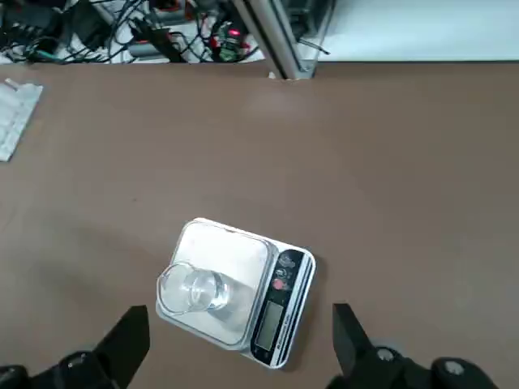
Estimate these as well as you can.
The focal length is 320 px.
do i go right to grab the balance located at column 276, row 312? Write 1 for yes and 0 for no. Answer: 1
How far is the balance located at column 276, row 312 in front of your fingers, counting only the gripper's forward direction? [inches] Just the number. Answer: 8.6
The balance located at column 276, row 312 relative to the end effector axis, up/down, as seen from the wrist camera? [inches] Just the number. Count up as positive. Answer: -4.5
